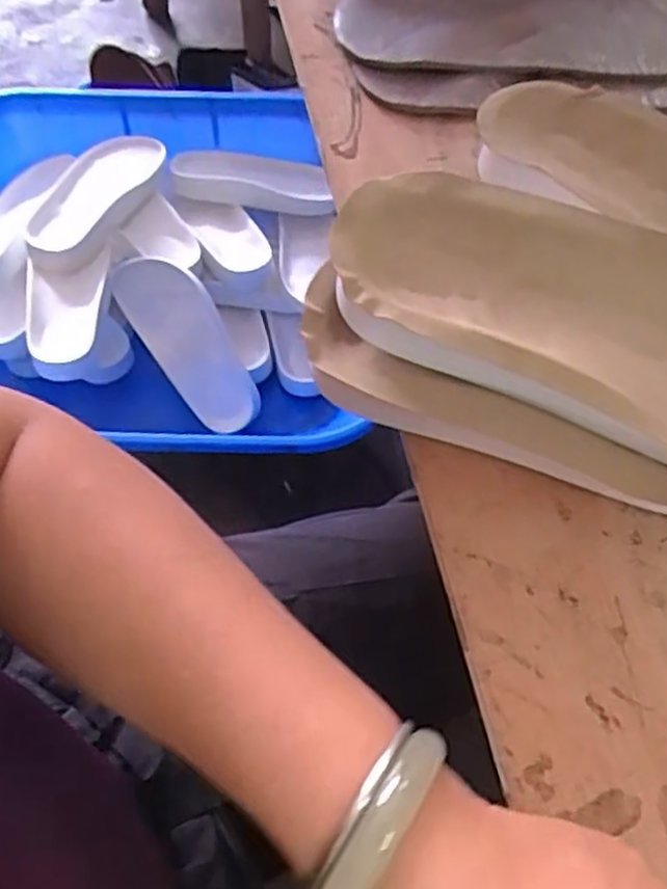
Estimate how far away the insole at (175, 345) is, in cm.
91.8
